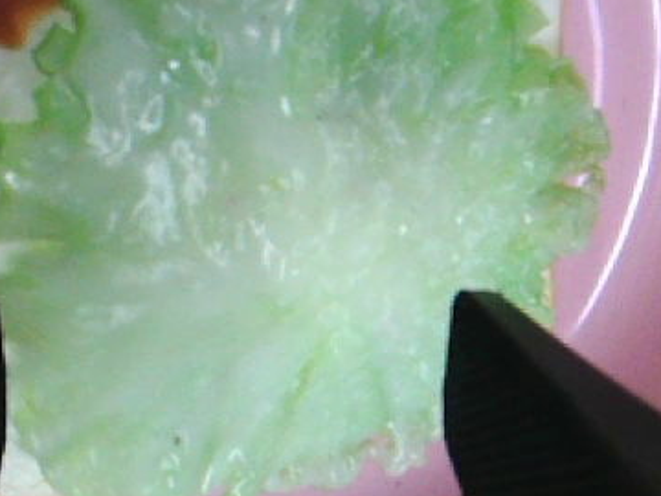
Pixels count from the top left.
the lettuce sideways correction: right 1.4 cm
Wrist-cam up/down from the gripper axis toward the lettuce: up
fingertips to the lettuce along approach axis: 3.8 cm
